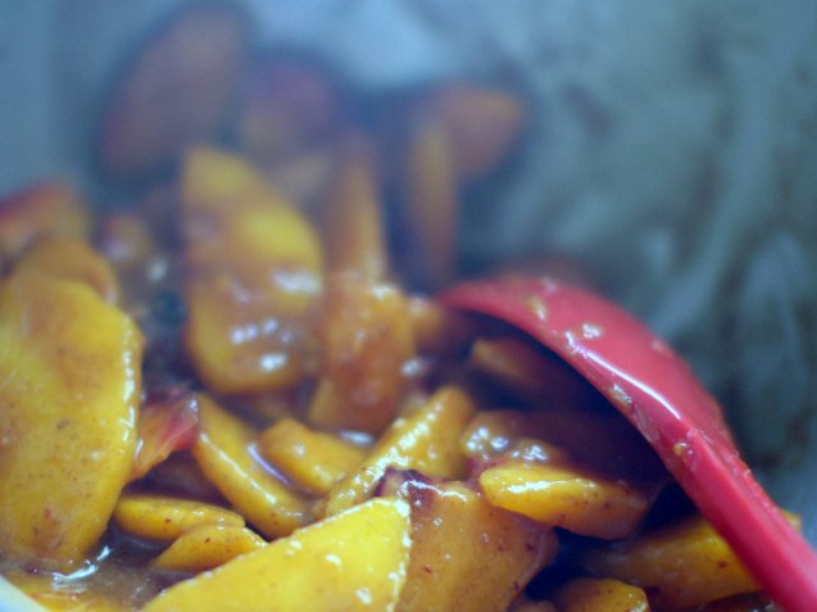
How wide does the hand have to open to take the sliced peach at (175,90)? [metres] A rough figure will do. 0.03 m
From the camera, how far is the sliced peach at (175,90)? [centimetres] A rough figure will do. 40 cm
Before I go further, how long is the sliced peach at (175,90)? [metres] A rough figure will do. 0.06 m
